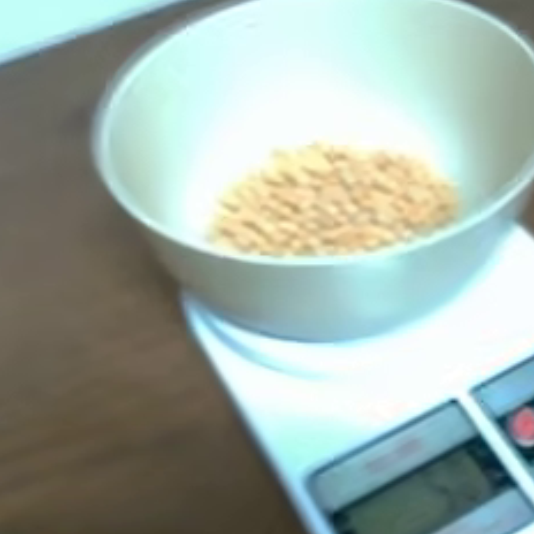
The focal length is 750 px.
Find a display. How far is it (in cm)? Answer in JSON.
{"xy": [429, 498], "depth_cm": 26.6}
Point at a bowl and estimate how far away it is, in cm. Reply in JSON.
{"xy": [362, 65], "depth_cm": 33.1}
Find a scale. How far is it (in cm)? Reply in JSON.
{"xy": [459, 431], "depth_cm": 27.9}
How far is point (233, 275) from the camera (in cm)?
23.4
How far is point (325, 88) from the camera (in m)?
0.337
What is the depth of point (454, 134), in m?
0.325
